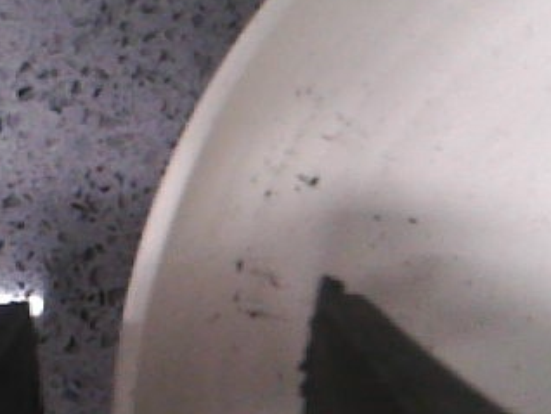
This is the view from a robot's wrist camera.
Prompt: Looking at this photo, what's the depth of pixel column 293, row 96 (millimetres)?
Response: 133

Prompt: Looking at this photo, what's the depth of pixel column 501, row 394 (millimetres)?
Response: 141

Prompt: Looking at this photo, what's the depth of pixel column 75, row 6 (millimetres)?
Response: 136

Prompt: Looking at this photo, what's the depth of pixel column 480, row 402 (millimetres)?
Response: 92

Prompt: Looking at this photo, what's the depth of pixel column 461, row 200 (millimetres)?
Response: 139

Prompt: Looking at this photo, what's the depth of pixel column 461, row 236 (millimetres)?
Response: 140

